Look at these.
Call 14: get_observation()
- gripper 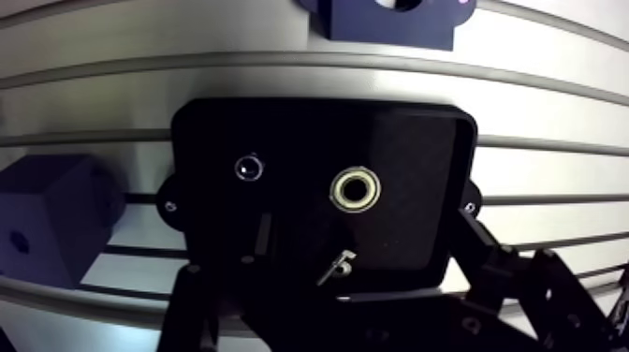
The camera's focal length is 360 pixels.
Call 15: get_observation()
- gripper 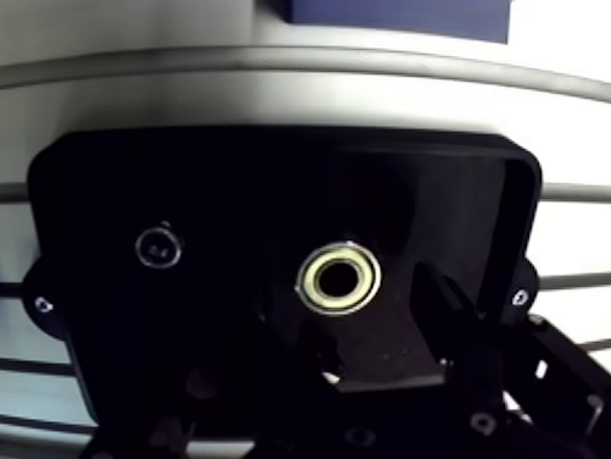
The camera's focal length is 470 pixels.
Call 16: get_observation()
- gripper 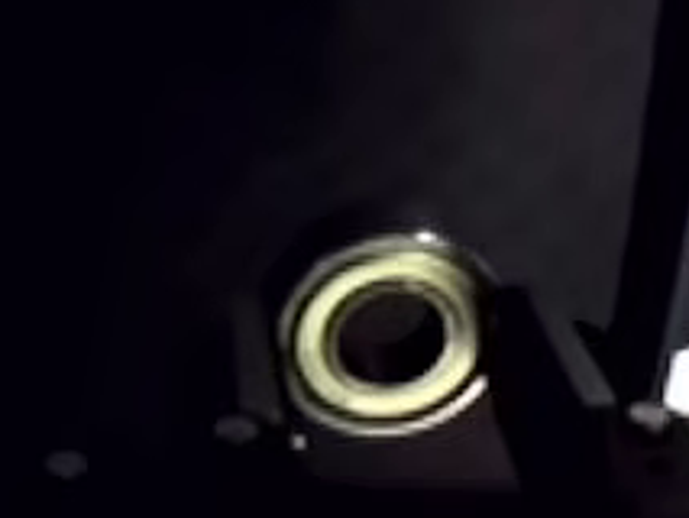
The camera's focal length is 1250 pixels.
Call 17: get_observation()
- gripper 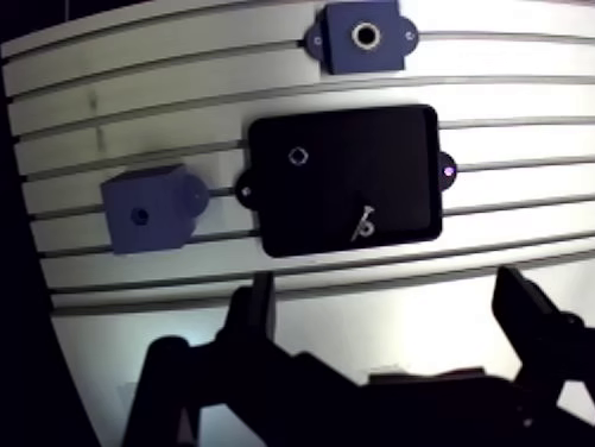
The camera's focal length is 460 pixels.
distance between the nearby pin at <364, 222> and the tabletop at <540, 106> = 25.5 centimetres
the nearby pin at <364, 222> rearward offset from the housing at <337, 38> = 6.5 centimetres
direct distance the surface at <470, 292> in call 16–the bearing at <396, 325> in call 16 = 1.3 centimetres
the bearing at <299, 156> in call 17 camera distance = 47.5 centimetres
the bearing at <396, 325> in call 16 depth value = 18.4 centimetres
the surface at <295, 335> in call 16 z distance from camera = 17.6 centimetres
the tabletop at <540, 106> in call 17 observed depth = 46.8 centimetres
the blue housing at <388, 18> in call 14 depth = 18.4 centimetres
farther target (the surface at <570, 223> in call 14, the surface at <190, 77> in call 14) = The surface at <570, 223> in call 14
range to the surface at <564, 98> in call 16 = 23.4 centimetres
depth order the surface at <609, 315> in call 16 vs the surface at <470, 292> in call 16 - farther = The surface at <609, 315> in call 16
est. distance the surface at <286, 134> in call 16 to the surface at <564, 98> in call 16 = 5.4 centimetres
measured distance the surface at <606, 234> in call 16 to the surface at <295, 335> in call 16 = 9.6 centimetres
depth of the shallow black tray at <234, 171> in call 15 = 16.7 centimetres
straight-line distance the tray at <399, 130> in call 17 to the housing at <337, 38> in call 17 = 11.7 centimetres
